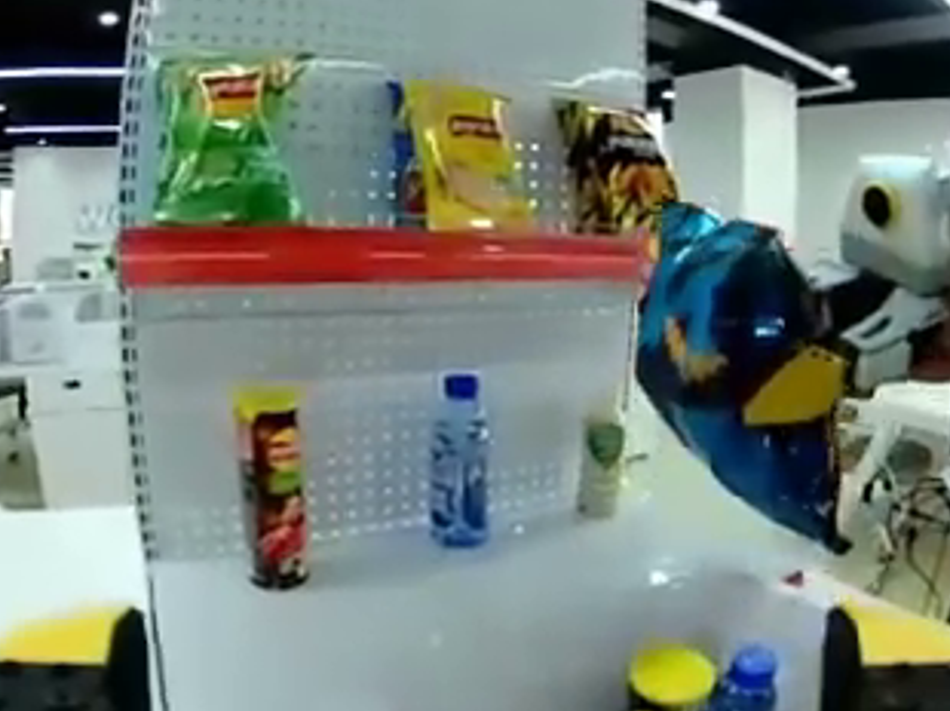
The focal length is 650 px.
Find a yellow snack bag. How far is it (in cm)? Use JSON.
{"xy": [461, 154], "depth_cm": 64.5}
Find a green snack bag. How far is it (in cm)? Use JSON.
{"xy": [222, 139], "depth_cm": 43.6}
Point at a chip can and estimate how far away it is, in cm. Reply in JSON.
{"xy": [274, 485], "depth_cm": 60.2}
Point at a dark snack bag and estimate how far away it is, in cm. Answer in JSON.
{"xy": [614, 170], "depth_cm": 74.5}
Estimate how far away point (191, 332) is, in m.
0.660
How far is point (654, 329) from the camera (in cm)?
29.7
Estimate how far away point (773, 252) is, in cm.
25.2
